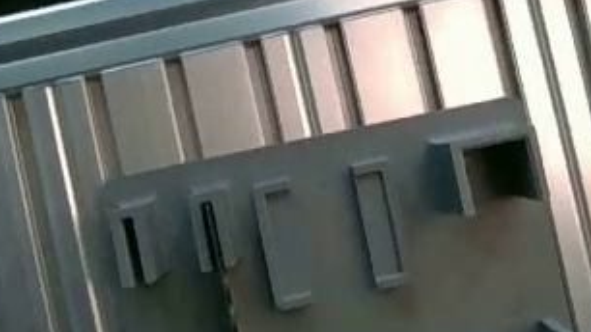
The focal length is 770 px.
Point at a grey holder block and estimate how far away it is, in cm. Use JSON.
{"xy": [373, 184], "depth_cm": 35.6}
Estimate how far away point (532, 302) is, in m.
0.36
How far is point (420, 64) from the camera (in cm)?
37.6
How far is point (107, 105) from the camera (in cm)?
37.3
